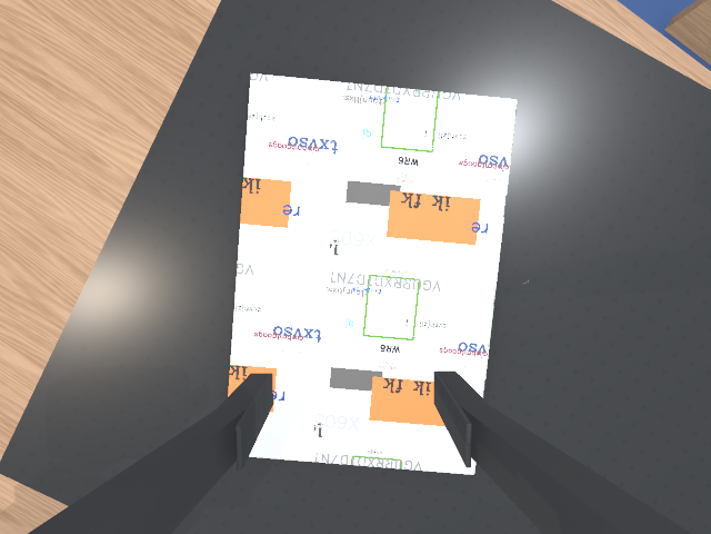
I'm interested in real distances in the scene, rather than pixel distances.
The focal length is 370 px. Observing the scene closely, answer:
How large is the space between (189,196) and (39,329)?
0.136 m

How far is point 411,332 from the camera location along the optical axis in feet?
0.785

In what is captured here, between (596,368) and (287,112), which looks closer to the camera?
(287,112)

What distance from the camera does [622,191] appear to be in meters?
0.244

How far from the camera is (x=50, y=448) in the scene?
251 mm

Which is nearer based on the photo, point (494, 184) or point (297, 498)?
point (494, 184)

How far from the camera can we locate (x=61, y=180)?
240 millimetres

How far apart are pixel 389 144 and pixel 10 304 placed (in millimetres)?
272

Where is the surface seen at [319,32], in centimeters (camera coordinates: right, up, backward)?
(-2.3, 15.1, -23.6)

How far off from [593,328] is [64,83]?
38.5 cm

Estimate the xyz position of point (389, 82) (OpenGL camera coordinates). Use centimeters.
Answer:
(2.2, 12.0, -23.8)

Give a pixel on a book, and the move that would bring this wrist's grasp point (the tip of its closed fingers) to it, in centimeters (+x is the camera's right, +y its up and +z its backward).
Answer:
(367, 264), offset (0.8, 4.2, -11.6)

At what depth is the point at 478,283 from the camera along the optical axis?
23.8cm

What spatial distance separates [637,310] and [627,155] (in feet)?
0.344

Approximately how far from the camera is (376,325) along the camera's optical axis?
239mm

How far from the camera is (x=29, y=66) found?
23.5 cm

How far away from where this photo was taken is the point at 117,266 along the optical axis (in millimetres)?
244
